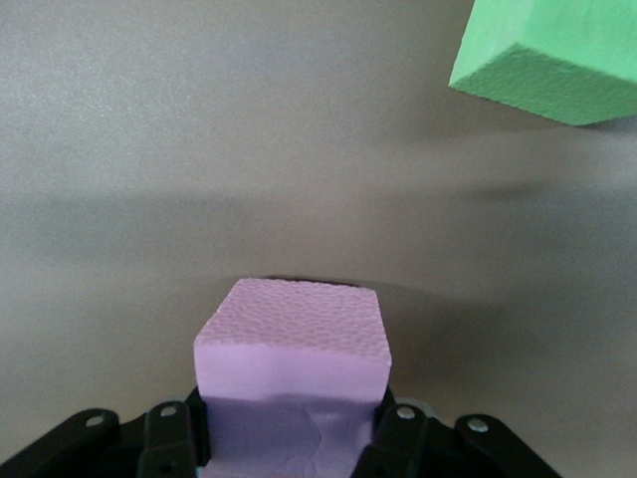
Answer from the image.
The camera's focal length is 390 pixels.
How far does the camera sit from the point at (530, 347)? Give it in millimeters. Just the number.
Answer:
191
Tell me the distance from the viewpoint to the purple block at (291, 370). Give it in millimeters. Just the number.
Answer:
114
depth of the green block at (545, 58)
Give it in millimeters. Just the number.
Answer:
115
